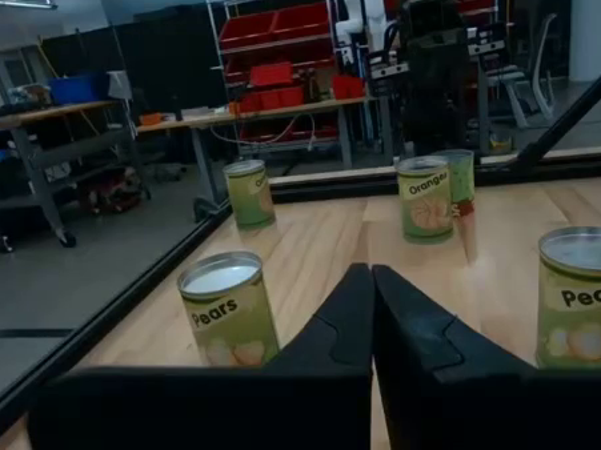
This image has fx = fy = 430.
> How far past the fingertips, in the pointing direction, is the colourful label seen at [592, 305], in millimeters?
142 millimeters in the pointing direction.
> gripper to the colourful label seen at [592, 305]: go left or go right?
Right, I think.
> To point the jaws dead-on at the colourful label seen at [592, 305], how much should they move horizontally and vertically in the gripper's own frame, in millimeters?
Shift 152 millimeters right and 93 millimeters down.
